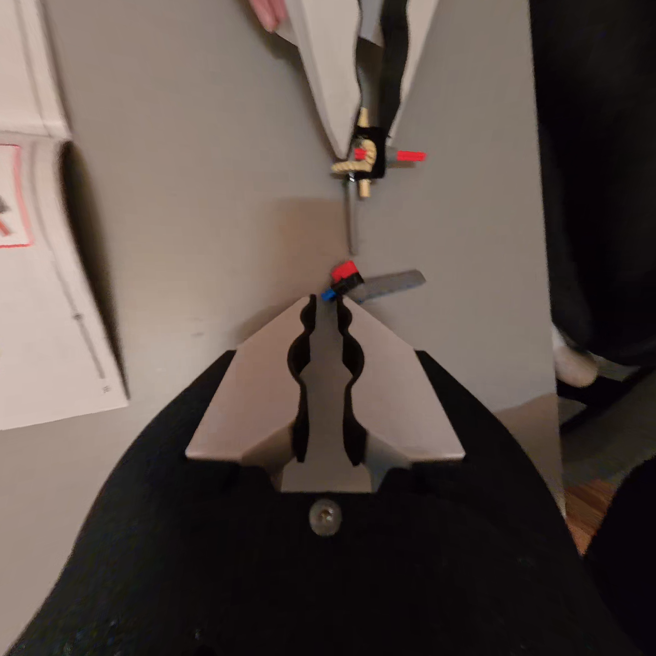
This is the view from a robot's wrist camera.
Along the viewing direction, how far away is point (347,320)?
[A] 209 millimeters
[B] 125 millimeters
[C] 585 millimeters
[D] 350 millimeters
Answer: B
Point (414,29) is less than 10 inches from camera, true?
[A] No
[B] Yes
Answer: B
